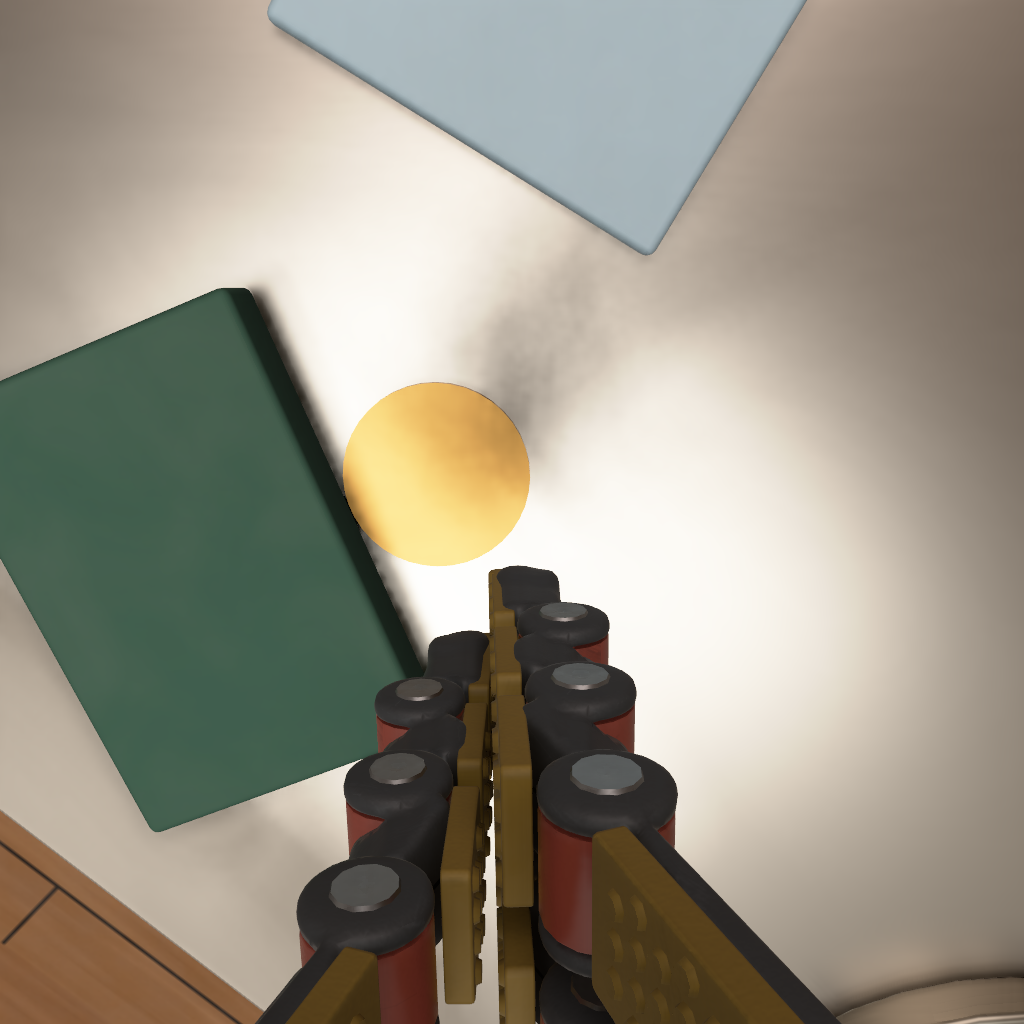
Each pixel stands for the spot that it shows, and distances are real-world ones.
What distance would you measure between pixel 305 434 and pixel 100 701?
0.107 meters

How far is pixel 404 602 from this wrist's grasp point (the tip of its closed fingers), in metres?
0.145

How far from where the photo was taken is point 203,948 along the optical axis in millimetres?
340

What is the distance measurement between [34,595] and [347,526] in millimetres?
97

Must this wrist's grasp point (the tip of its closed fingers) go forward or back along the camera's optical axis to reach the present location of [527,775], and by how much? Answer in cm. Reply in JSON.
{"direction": "back", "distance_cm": 6.4}

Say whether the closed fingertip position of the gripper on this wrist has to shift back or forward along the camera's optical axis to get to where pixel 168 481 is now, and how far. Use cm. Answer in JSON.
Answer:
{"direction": "forward", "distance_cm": 10.5}

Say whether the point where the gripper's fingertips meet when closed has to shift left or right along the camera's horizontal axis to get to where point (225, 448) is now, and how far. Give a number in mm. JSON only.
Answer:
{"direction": "left", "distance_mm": 81}

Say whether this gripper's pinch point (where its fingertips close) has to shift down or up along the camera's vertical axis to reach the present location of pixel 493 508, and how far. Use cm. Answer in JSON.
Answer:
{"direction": "up", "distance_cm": 3.7}

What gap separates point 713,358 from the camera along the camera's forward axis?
285 millimetres

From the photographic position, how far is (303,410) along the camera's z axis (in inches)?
11.26

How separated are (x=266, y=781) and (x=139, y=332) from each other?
0.145 meters

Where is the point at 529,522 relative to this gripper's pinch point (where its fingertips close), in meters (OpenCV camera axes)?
(0.009, -0.033, 0.134)

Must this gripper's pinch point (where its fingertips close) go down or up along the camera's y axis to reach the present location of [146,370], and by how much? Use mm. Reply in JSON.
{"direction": "up", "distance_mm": 77}

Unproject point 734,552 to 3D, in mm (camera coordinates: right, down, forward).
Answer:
(73, 13, 300)

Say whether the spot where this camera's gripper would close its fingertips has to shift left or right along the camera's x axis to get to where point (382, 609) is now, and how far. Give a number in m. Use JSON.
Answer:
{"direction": "left", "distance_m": 0.038}

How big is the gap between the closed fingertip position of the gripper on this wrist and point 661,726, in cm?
16.5

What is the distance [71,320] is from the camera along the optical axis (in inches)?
11.19

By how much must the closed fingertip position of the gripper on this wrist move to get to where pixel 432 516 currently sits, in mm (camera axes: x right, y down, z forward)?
(-22, -35, 130)

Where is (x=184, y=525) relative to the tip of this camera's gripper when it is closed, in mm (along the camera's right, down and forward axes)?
(-95, -32, 108)

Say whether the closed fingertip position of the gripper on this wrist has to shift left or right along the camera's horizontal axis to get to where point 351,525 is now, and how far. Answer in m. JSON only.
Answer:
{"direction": "left", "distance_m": 0.048}
